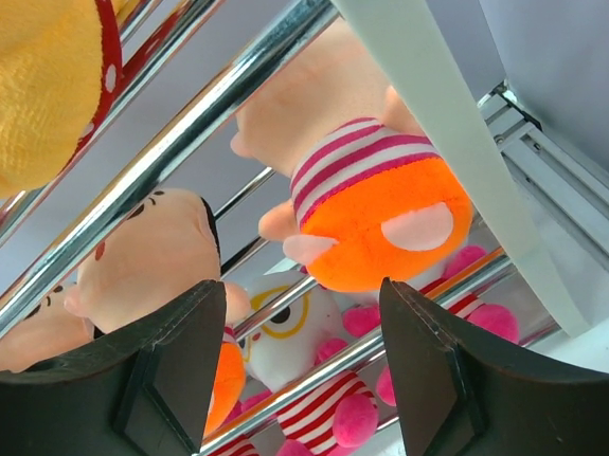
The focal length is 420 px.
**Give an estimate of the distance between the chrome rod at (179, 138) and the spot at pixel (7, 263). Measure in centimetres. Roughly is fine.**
Straight line: 46 centimeters.

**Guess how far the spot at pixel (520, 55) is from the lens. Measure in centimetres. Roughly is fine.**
Roughly 40 centimeters from the viewpoint.

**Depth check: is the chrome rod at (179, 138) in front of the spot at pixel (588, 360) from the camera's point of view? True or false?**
true

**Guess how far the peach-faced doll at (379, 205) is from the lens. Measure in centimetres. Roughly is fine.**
It's 18 centimeters away.

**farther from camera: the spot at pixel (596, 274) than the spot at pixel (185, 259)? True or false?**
true

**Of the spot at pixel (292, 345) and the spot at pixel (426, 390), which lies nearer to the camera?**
the spot at pixel (426, 390)

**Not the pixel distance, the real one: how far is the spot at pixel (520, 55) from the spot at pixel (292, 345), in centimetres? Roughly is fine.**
Close to 35 centimeters.

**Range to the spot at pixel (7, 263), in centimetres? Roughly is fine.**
Somewhere near 45 centimeters.

